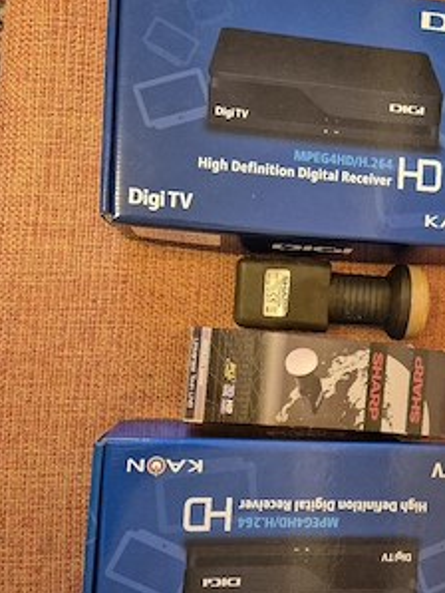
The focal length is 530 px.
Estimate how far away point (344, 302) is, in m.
0.392
